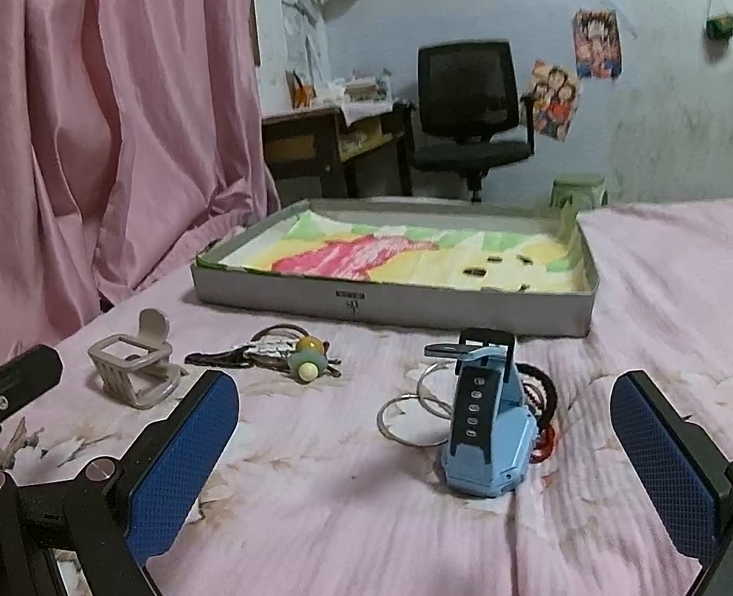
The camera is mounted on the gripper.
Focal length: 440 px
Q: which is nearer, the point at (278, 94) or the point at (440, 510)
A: The point at (440, 510).
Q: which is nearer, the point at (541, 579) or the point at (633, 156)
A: The point at (541, 579).
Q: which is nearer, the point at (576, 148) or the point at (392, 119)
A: The point at (392, 119).
